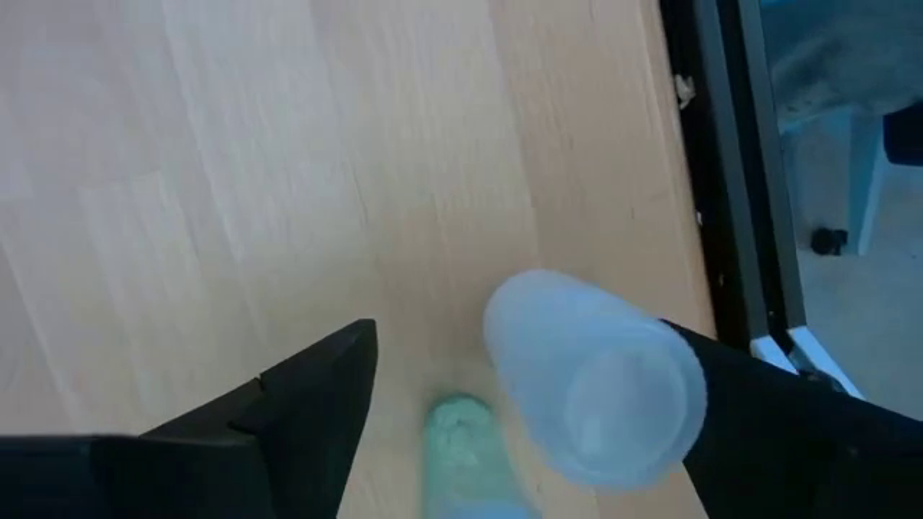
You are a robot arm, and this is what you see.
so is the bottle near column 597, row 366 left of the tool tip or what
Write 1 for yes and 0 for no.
0
